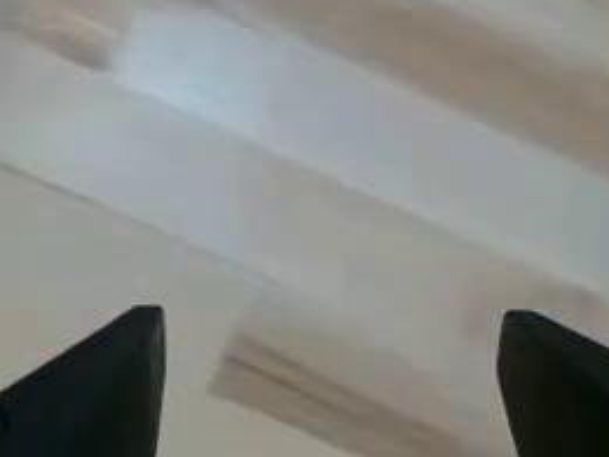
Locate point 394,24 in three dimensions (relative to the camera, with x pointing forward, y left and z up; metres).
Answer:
(0.295, -0.034, 0.079)

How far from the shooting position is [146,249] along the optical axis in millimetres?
270

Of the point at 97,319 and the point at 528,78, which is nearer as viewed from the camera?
the point at 97,319

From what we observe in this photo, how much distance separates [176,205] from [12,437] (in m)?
0.21

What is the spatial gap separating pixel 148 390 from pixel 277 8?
221 millimetres

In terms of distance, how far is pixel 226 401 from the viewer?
26.7cm

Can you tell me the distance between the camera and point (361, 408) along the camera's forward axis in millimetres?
274

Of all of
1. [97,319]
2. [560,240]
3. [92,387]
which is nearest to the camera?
[92,387]

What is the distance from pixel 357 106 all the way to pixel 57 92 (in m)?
0.11

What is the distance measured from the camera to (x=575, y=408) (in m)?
0.09

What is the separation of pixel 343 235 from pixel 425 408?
6.9cm

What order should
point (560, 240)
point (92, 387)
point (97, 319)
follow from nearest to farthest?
point (92, 387) < point (97, 319) < point (560, 240)

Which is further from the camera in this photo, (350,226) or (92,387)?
(350,226)

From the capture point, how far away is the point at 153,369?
0.313ft

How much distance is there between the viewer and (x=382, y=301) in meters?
0.28

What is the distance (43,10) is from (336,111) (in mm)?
115

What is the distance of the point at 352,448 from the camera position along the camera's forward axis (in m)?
0.27

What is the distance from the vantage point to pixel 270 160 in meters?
0.28

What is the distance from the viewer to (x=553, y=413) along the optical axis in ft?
0.30

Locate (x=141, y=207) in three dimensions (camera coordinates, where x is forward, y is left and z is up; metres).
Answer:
(0.271, 0.059, 0.008)

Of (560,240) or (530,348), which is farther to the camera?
(560,240)

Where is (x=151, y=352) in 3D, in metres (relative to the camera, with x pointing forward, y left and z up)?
(0.093, 0.019, -0.015)

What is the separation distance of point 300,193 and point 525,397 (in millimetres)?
187
